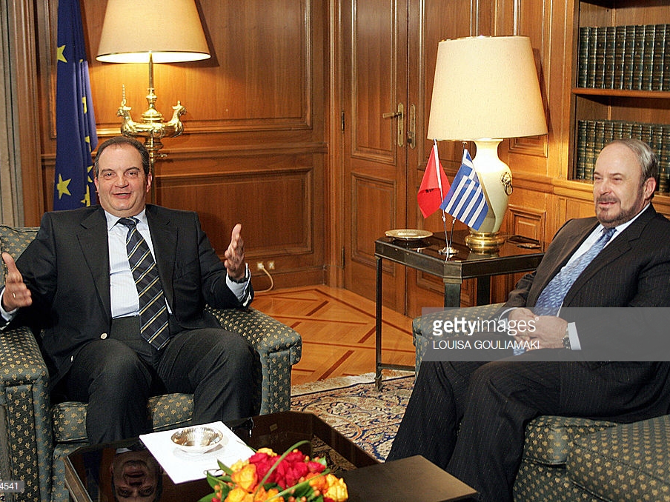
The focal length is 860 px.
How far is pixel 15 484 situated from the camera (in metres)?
2.32

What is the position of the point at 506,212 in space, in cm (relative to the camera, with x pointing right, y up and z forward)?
(82, 18, 405)

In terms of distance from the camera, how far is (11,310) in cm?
256

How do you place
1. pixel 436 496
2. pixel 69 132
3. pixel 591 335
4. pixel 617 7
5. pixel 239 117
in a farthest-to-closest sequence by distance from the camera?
1. pixel 239 117
2. pixel 69 132
3. pixel 617 7
4. pixel 591 335
5. pixel 436 496

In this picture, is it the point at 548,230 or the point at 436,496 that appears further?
the point at 548,230

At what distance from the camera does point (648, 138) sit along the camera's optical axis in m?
3.23

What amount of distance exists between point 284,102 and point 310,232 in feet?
2.79

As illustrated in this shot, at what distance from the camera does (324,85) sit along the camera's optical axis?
538 cm

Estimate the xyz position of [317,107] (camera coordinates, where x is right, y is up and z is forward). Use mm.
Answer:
(-109, 903, 5389)

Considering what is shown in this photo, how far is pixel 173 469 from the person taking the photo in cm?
195

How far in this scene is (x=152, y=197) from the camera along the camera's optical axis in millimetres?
4660

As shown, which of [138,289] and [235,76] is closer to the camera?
[138,289]

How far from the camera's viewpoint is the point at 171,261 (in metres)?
2.82

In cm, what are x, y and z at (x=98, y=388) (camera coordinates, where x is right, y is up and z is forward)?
(-66, -38, 240)

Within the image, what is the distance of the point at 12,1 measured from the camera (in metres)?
4.36

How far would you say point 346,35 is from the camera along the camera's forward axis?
5168 millimetres

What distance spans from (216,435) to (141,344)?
0.73 m

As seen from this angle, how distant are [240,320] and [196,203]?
8.08 ft

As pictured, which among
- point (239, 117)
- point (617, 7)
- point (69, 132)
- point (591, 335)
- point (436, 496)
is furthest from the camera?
point (239, 117)

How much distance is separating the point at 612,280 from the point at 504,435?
571 millimetres

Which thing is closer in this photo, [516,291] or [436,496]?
[436,496]

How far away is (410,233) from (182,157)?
77.3 inches

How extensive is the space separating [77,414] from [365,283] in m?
3.01
